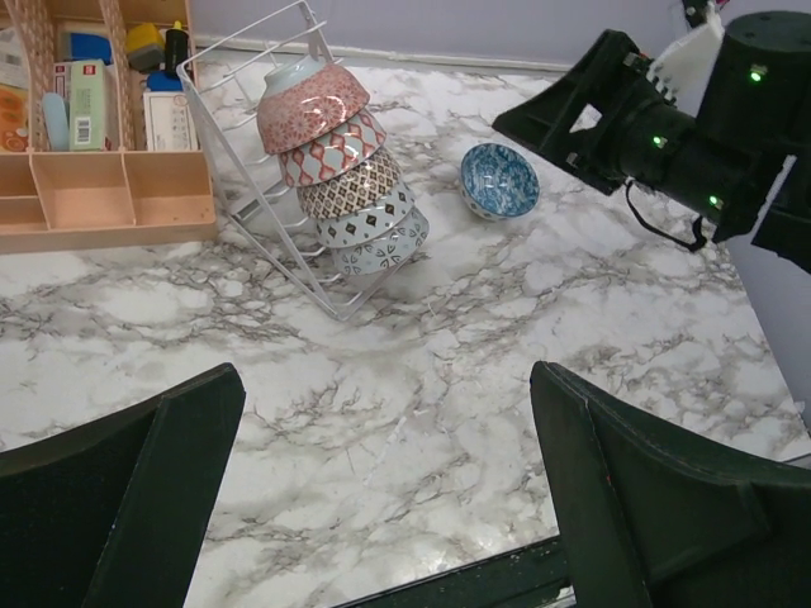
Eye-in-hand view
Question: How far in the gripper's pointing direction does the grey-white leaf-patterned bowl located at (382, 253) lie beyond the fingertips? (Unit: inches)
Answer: Approx. 11.6 inches.

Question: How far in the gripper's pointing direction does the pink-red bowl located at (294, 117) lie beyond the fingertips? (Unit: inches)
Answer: Approx. 12.9 inches.

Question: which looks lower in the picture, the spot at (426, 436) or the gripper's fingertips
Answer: In the picture, the spot at (426, 436) appears lower than the gripper's fingertips.

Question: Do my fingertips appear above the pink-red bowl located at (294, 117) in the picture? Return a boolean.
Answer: False.

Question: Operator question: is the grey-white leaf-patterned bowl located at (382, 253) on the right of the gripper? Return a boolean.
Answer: False

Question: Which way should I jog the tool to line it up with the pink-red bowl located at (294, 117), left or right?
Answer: Left for the pink-red bowl located at (294, 117).

